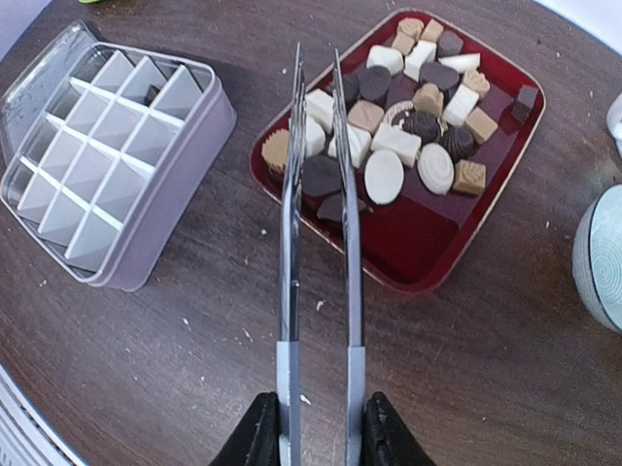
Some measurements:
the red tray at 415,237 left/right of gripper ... right
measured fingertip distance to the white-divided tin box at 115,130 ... 269 millimetres
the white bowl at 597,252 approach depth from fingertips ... 79 millimetres
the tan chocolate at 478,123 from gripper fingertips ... 234 millimetres
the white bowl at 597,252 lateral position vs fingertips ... 182 millimetres right
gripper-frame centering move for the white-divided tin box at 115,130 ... 176 millimetres left; 70 millimetres up
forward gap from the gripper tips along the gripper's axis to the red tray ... 148 millimetres
